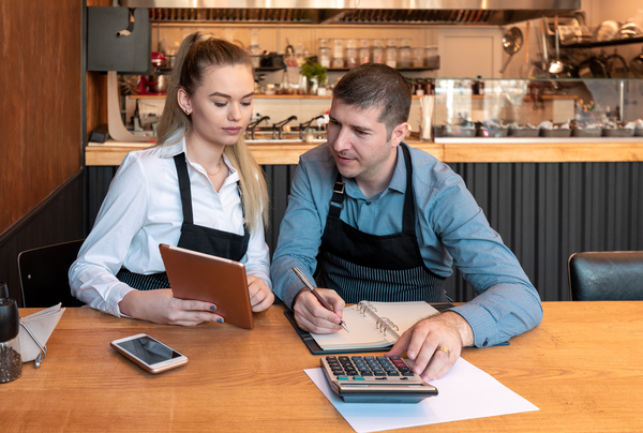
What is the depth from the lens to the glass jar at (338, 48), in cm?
673.8
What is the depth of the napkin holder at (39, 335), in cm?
101.6
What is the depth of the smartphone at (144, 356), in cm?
105.2
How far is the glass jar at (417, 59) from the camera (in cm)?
680.5
